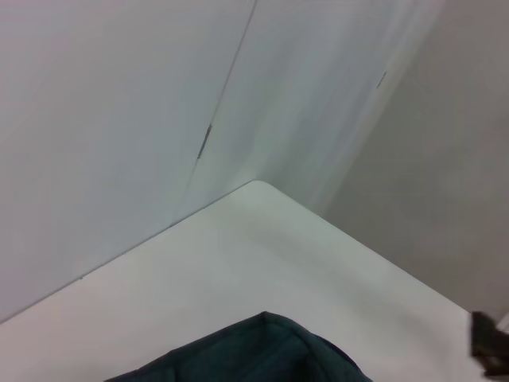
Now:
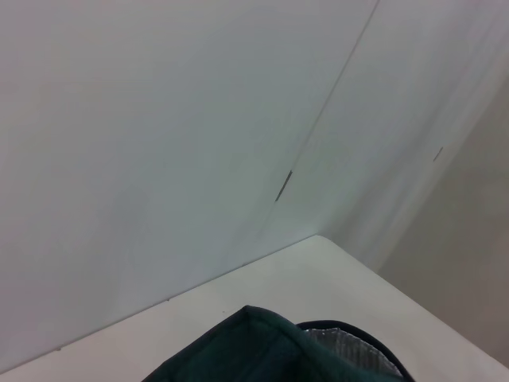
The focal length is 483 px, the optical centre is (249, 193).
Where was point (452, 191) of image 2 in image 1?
[399, 114]
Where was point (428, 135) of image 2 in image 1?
[367, 63]
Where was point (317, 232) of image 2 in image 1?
[255, 178]
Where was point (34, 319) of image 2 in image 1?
out of view
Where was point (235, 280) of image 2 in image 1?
[164, 242]
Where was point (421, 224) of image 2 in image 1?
[371, 148]
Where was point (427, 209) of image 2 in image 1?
[375, 134]
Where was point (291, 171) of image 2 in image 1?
[210, 125]
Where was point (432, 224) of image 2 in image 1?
[380, 148]
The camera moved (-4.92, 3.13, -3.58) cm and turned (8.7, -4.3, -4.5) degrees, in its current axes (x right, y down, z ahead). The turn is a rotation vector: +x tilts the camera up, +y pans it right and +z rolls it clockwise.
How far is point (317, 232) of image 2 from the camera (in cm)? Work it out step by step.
In image 1: (255, 178)
Lens distortion: small
Corrected for the turn = (255, 178) rotated by (-8.7, 4.3, 4.5) degrees = (290, 254)
Shift in x = 290 - 317 = -27 px
Pixels from centre = 290 - 249 = 41 px
Depth = (focal length * move right - pixels from centre * move ahead) / shift = (483 * (-4.92) - 41 * (-3.58)) / (-27) = (-2376.36 - (-146.78)) / (-27) = -2229.58 / (-27) = 82.6 cm
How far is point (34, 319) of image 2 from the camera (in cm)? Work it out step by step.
In image 1: out of view, so can't triangulate
Estimated depth ≈ 36.7 cm
